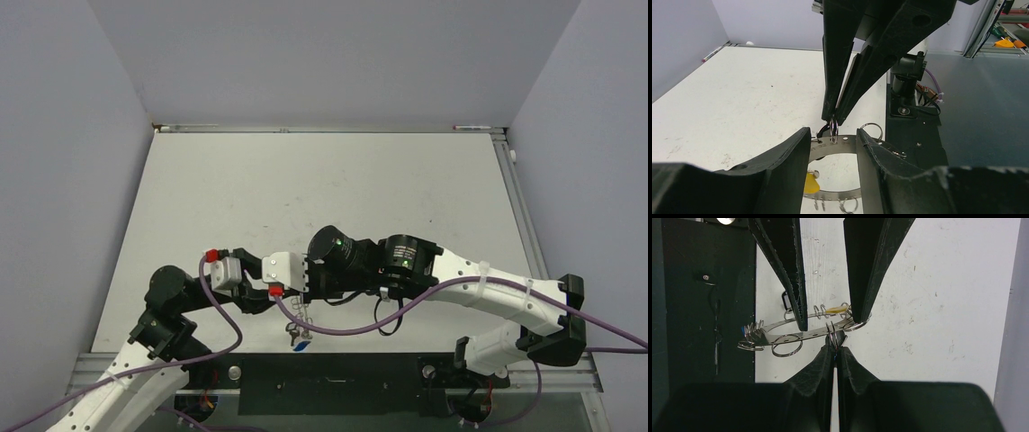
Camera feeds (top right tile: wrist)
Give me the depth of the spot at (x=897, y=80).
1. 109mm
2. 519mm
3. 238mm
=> 2.
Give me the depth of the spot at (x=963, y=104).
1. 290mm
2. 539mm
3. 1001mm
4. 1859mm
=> 2.
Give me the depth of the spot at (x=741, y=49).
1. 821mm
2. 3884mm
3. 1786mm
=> 1.
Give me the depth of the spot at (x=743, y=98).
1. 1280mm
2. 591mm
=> 2.
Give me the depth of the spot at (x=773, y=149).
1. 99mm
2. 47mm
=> 1.
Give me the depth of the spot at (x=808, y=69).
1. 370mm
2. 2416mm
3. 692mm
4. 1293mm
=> 3.
